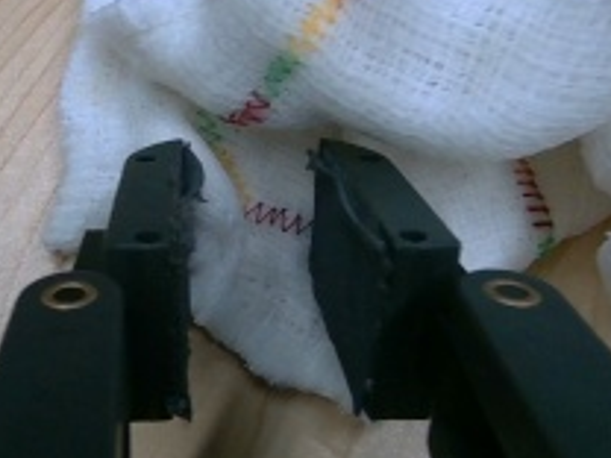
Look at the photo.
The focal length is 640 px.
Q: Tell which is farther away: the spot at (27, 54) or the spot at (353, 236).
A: spot at (27, 54)
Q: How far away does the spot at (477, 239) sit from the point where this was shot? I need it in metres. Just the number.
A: 0.102
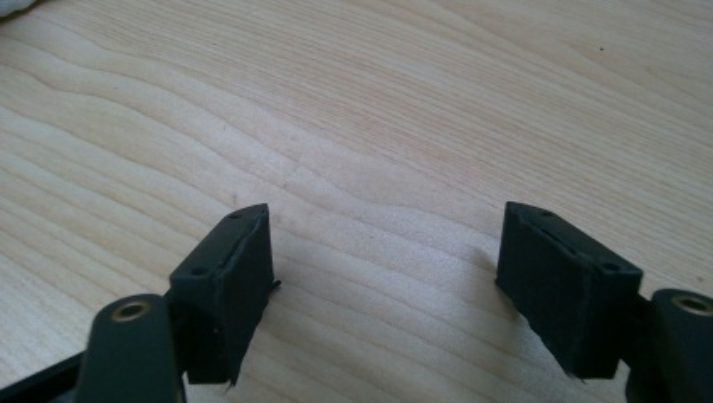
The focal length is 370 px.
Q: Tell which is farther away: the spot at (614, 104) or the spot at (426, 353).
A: spot at (614, 104)
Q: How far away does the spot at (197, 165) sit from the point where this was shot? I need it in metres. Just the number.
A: 0.126
